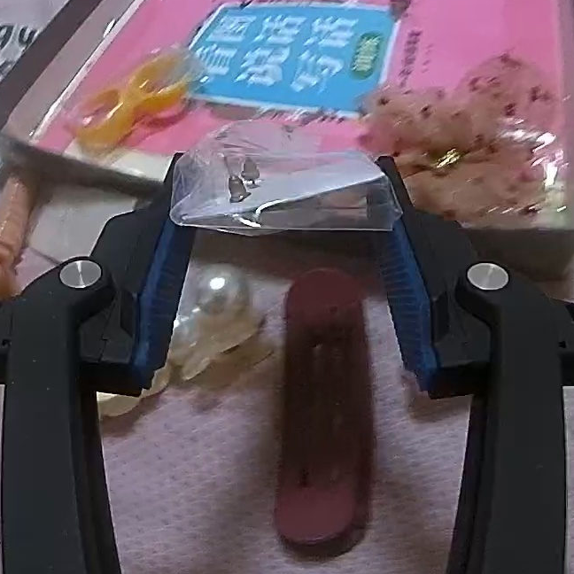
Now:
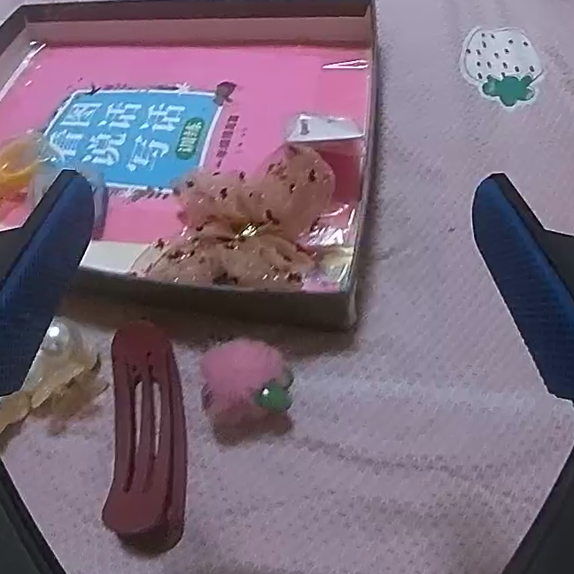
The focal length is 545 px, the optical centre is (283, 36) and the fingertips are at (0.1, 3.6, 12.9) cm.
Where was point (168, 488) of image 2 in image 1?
[357, 480]
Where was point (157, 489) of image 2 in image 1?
[343, 482]
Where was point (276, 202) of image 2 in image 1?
[488, 125]
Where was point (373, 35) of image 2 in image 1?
out of view
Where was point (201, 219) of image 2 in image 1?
[392, 144]
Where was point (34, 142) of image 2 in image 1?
[180, 58]
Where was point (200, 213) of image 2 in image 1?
[391, 138]
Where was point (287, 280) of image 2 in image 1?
[519, 214]
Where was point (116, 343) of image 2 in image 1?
[291, 297]
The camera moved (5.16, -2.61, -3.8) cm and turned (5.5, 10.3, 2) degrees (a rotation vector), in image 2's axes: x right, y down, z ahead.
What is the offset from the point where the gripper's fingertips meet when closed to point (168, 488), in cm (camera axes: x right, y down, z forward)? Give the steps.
In image 1: (357, 480)
Lens distortion: too large to triangulate
Depth by eye ≈ 15.6 cm
Right of the camera ≈ -4.5 cm
Down from the camera ≈ 17.8 cm
From the fingertips = (right, down, depth) - fingertips = (-4.5, 17.8, 15.6) - (0.1, 3.6, 12.9) = (-4.6, 14.2, 2.7) cm
Between the fingers? no
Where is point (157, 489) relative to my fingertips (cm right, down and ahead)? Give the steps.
In image 1: (343, 482)
Lens distortion: too large to triangulate
Depth by eye ≈ 15.5 cm
Right of the camera ≈ -5.0 cm
Down from the camera ≈ 17.9 cm
From the fingertips = (right, down, depth) - fingertips = (-5.0, 17.9, 15.5) - (0.1, 3.6, 12.9) = (-5.1, 14.3, 2.6) cm
Between the fingers? no
